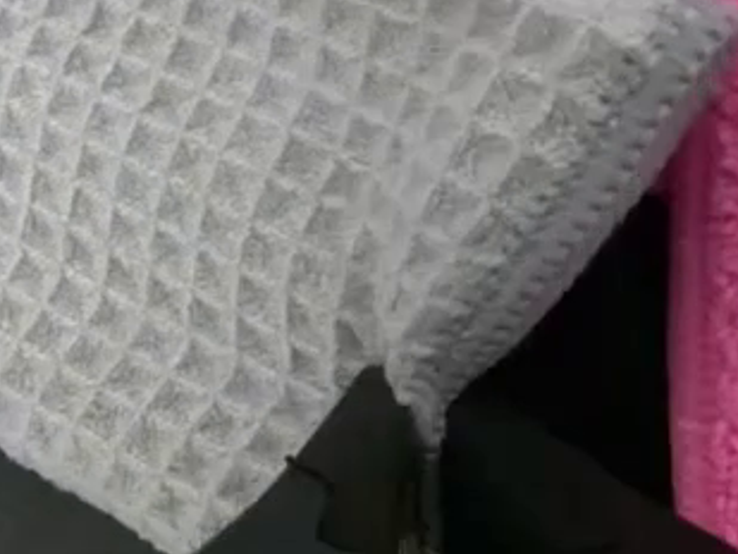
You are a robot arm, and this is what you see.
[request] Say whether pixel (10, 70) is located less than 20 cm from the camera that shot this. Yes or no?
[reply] Yes.
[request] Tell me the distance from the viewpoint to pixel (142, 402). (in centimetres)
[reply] ~11.7 cm.
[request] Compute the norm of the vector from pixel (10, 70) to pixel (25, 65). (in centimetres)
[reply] ~0.3 cm.
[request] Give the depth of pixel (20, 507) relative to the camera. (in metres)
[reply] ~0.130 m.
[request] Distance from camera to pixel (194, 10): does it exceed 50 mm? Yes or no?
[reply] Yes.
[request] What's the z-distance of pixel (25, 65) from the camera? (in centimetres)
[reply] ~12.0 cm.
